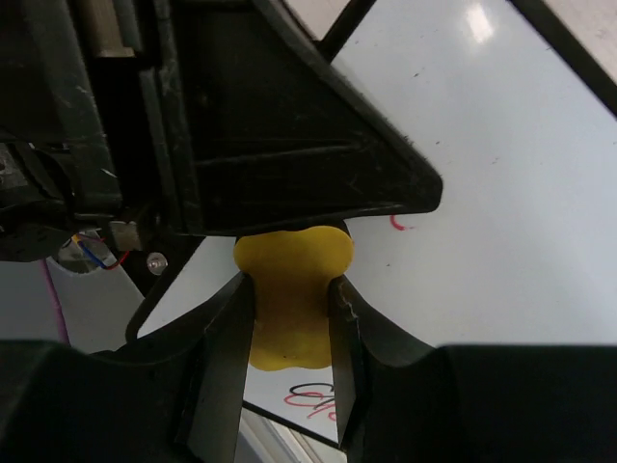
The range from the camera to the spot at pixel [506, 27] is 10.8 cm.
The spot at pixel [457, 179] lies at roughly 13.7 cm from the camera.
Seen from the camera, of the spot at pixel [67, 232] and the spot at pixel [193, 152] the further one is the spot at pixel [67, 232].
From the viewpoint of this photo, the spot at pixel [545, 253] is 14.9 cm away.
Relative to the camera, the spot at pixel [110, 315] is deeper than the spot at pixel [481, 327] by 18.1 cm.
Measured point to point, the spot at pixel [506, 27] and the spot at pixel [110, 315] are 36.6 cm apart.
